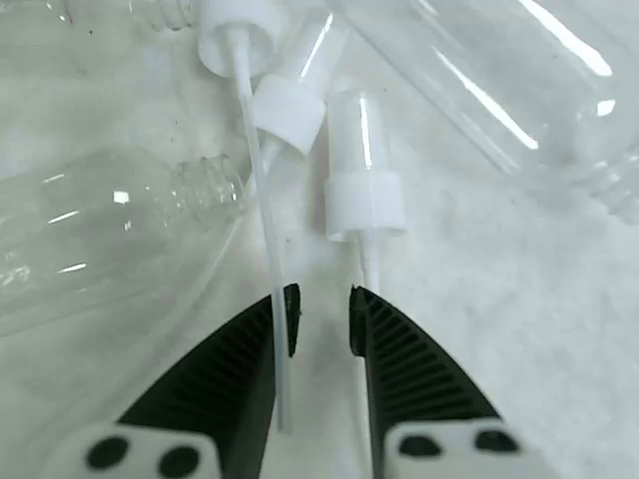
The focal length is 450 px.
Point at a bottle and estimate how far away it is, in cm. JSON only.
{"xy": [101, 229], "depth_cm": 14.0}
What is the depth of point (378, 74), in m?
0.14
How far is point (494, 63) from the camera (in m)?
0.13
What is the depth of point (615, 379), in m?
0.12
